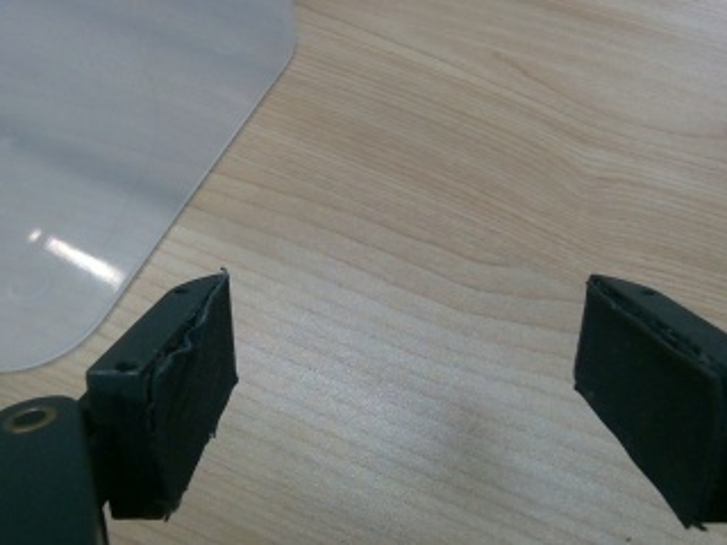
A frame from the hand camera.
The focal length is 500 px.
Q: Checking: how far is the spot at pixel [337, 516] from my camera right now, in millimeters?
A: 129
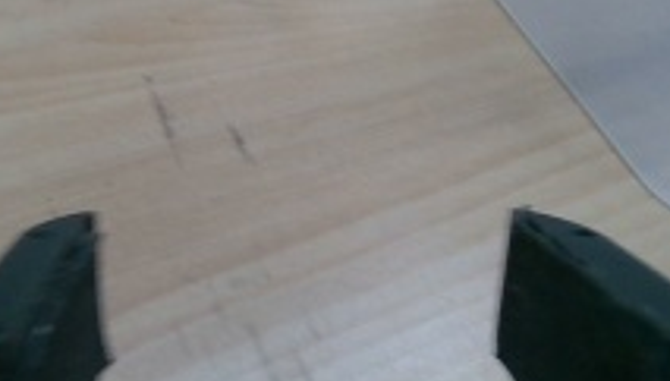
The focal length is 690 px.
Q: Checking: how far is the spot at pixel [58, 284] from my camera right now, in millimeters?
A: 79
